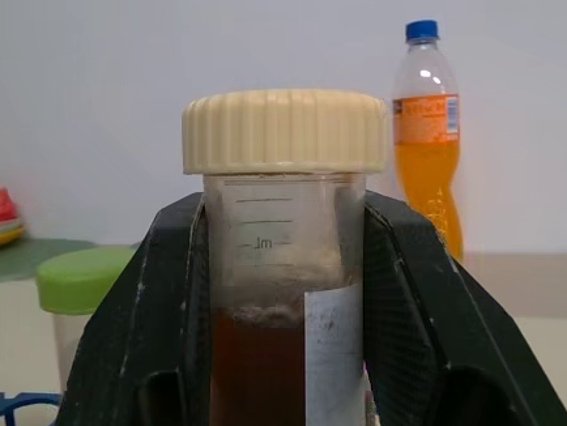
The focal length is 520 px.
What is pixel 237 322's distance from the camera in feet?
0.28

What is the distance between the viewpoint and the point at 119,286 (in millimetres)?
69

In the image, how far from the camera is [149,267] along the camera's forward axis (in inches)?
2.84

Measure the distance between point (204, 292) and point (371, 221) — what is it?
0.03 meters

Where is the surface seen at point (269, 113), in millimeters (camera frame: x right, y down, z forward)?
(-2, -15, 77)

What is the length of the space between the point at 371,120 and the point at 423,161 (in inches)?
17.39

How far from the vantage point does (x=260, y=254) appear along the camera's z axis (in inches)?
3.25

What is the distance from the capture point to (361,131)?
0.08 m

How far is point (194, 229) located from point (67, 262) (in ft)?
0.31

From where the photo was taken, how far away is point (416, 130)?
50.3cm

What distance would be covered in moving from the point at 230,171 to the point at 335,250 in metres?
0.02

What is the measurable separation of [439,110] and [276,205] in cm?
45.0

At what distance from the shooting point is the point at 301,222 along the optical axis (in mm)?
82

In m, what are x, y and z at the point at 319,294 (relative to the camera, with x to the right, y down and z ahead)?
(0.005, 0.013, 0.083)

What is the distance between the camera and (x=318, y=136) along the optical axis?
7.8 centimetres

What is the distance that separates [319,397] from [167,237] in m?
0.04

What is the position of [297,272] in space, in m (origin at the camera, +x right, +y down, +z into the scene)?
(0.002, 0.009, 0.082)

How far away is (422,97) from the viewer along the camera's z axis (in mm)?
498
